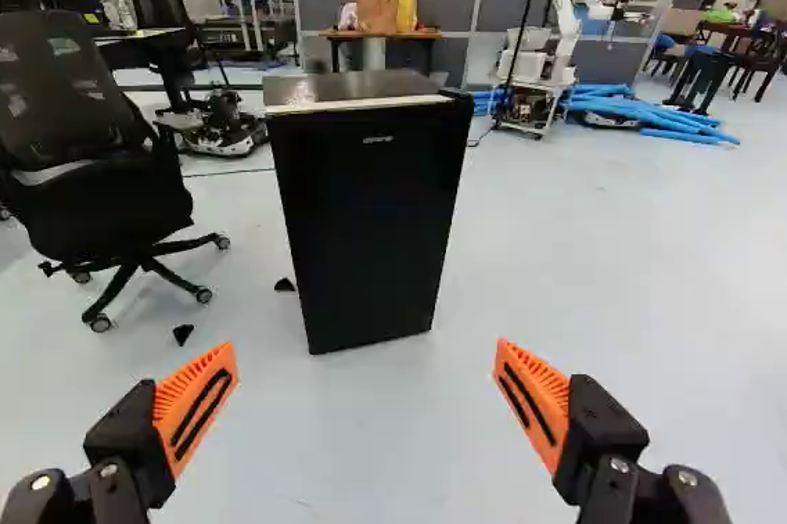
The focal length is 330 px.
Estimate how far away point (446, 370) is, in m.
1.112
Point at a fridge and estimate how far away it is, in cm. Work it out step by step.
Pixel: (363, 215)
Edges: (283, 214), (458, 183)
Size in the image = sqrt((458 - 283)^2 + (214 - 183)^2) = 178 px
Physical size ≈ 44.7 cm
Distance = focal length * physical size / size in the image = 330 * 44.7 / 178 = 82.9 cm
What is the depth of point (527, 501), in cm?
83.3
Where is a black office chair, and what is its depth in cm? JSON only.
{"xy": [82, 139], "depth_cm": 102.6}
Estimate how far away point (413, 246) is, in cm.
94.7
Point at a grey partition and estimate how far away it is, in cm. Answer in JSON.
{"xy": [323, 0], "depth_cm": 296.9}
